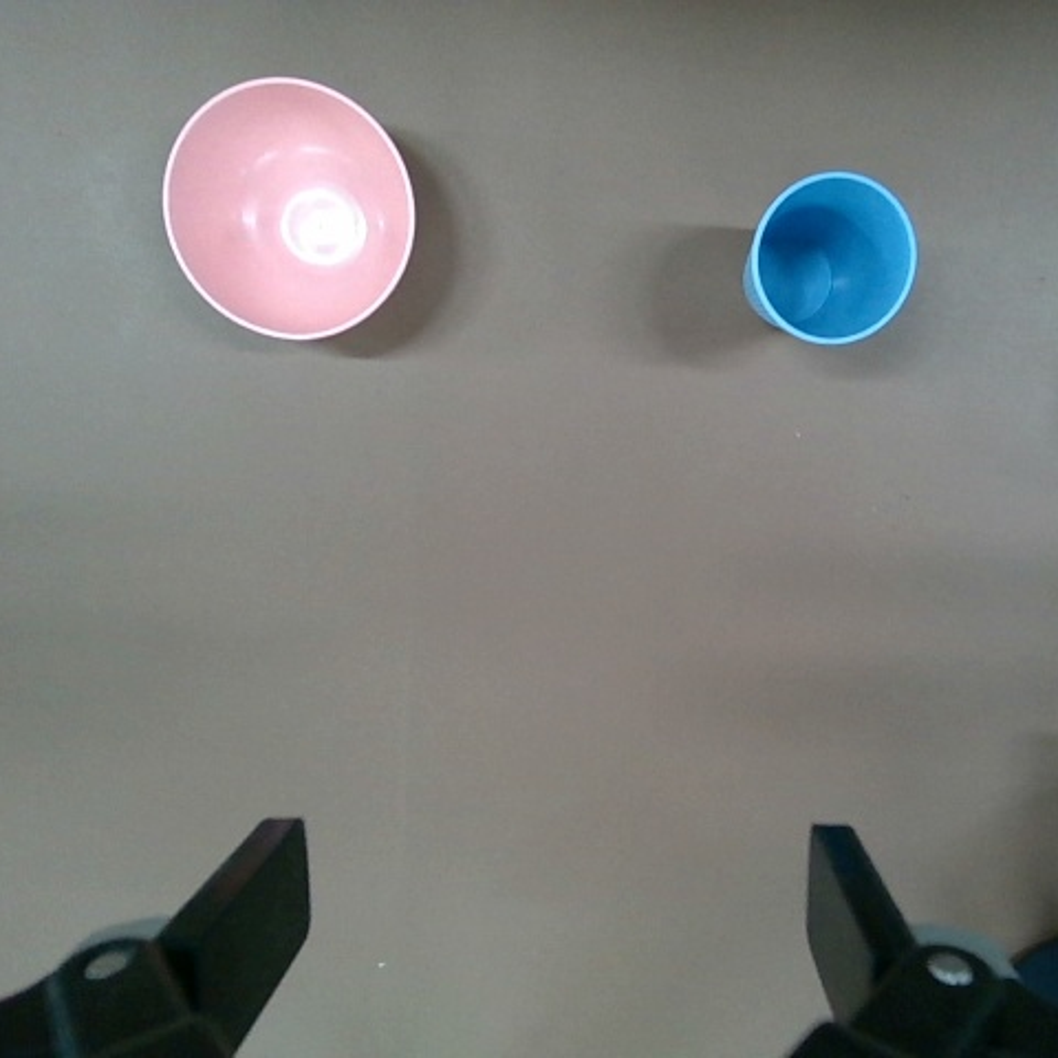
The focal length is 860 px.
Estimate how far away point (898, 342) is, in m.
0.536
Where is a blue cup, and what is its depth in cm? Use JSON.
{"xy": [829, 270], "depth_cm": 51.5}
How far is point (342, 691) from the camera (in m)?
0.570
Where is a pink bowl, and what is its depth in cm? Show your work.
Location: (287, 188)
Opposite edges: (202, 294), (375, 121)
Size in the image = √((375 - 202)² + (294 - 121)²) = 245 px
True size ≈ 13.4 cm
Depth = focal length × true size / size in the image = 860 × 13.4 / 245 = 47.0 cm
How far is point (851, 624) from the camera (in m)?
0.571
